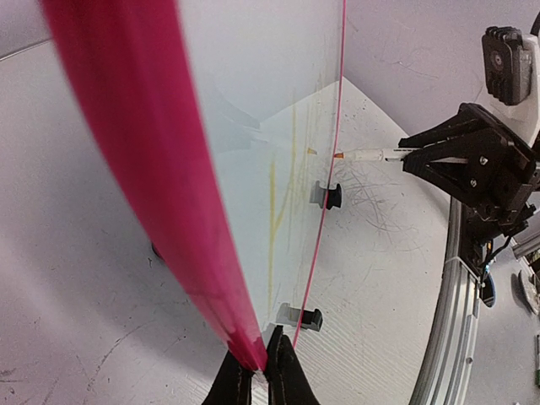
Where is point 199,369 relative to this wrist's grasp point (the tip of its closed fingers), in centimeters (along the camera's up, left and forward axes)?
(-9.0, 5.2, 11.0)

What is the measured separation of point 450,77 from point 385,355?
58.1 cm

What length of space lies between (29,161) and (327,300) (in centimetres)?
34.7

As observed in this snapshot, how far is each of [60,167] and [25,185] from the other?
0.134 feet

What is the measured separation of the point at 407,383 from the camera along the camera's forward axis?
0.270 metres

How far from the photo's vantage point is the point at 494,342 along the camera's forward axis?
37.0 cm

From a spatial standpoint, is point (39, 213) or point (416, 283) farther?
point (416, 283)

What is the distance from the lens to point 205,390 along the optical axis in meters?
0.196

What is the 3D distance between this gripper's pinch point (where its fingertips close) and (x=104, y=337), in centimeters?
16.6

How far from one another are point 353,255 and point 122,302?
26.5 centimetres

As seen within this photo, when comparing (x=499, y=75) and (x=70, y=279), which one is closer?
(x=499, y=75)

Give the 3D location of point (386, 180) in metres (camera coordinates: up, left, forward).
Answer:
(0.028, -0.211, 0.461)

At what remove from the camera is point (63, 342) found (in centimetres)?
16.7

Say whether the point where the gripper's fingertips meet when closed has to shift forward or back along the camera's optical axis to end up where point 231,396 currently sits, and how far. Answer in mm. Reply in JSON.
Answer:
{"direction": "back", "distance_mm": 35}

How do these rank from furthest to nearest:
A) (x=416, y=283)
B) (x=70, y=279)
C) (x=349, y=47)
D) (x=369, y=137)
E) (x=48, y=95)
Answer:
(x=349, y=47) → (x=369, y=137) → (x=416, y=283) → (x=48, y=95) → (x=70, y=279)

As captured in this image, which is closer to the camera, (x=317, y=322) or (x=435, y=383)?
(x=317, y=322)

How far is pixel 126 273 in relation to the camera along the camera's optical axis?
0.724 feet

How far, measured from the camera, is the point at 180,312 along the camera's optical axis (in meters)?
0.224

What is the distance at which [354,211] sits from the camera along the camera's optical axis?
38.4 cm

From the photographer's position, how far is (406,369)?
28.0 cm

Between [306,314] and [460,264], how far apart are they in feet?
1.183

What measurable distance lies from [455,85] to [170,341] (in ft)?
2.299

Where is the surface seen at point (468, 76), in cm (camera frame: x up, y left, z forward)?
(26.8, -45.7, 48.5)

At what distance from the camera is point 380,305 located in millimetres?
316

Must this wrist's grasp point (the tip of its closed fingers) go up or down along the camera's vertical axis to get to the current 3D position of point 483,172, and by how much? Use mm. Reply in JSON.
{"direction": "up", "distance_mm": 71}

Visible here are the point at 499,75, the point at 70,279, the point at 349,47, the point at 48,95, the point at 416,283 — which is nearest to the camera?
the point at 499,75

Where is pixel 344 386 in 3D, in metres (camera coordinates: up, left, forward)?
(-0.193, -0.084, 0.243)
